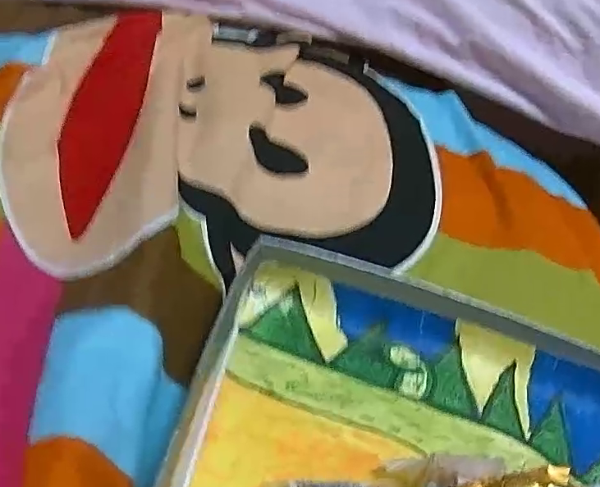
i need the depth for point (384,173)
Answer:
410 mm
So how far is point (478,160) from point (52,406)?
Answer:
360 mm
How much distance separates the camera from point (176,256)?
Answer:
279 mm
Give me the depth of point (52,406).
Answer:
186 mm
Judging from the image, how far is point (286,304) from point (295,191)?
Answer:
78 mm
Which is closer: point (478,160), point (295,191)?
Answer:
point (295,191)
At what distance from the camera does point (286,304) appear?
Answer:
329 mm
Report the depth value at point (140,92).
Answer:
372 mm
